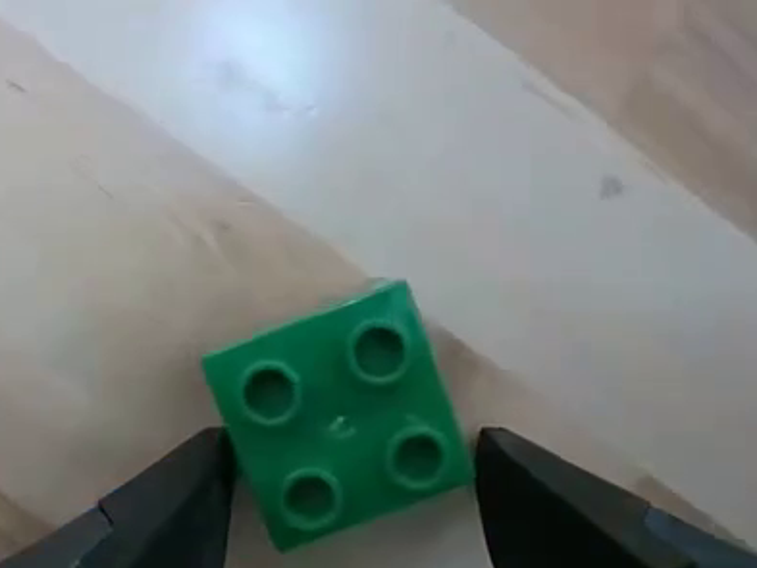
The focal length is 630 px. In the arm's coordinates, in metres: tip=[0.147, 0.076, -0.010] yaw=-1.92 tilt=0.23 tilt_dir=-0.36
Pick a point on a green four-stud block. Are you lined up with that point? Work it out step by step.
Green four-stud block: at (339, 438)
Going straight down, the gripper lands at: (353, 453)
Offset right in the picture ≈ -0.003 m
Offset up in the picture ≈ 0.006 m
Picture right, in the arm's axes = (cos(yaw), sin(yaw)) = (cos(-1.92), sin(-1.92)) = (-0.342, -0.940)
Picture up, in the arm's axes = (-sin(yaw), cos(yaw)) = (0.940, -0.342)
Move = offset right × picture right + offset up × picture up = -0.003 × (-0.342, -0.940) + 0.006 × (0.940, -0.342) = (0.007, 0.001) m
New position = tip + move = (0.147, 0.076) + (0.007, 0.001) = (0.154, 0.077) m
Length of the move = √(0.007² + 0.001²) = 0.007 m
Lined up (within 0.02 m)? 0.007 < 0.02, so yes
